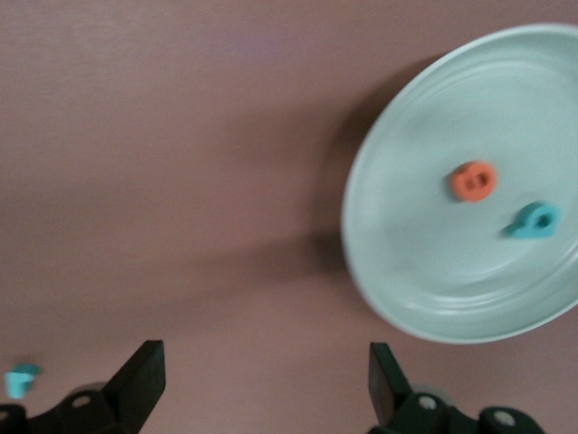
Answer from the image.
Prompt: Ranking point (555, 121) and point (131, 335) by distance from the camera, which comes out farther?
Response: Point (131, 335)

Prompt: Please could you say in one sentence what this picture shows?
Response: It shows a robot gripper's view of a light green plate holding two small colourful pieces, with another small piece lying on the surface nearby.

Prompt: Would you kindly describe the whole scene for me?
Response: A pale mint-green plate sits on a plain brownish-pink surface, with a small orange piece and a small teal piece on it. Another small teal piece lies on the surface at the lower left. Two black gripper fingers reach in from the bottom edge.

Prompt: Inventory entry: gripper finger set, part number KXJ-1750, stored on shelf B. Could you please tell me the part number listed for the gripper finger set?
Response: KXJ-1750

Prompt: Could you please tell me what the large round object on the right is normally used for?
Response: Serving or holding food

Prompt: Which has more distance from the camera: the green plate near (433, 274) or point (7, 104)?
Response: The green plate near (433, 274)

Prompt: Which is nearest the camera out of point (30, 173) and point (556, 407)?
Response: Point (30, 173)

